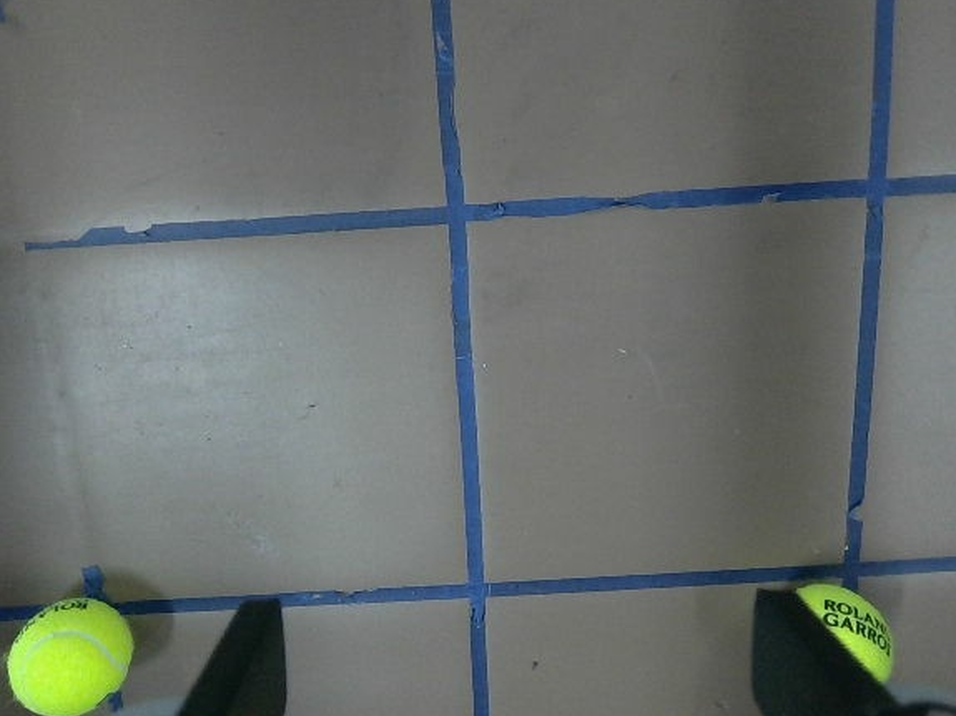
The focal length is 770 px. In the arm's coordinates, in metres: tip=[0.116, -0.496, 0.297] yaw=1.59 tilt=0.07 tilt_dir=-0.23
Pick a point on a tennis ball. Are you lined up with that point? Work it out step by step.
Tennis ball: at (70, 655)
Spot straight below the gripper: (486, 350)
Offset right in the picture ≈ -0.241 m
Offset up in the picture ≈ -0.164 m
Picture right, in the arm's axes = (cos(yaw), sin(yaw)) = (cos(1.59), sin(1.59)) = (-0.019, 1.000)
Picture up, in the arm's axes = (-sin(yaw), cos(yaw)) = (-1.000, -0.019)
Move = offset right * picture right + offset up * picture up = -0.241 * (-0.019, 1.000) + (-0.164) * (-1.000, -0.019) = (0.169, -0.238) m
Goal = tip + move = (0.116, -0.496) + (0.169, -0.238) = (0.285, -0.734) m
Distance to move = sqrt(0.169^2 + (-0.238)^2) = 0.292 m
Lined up (within 0.02 m)? 0.292 >= 0.02, so no
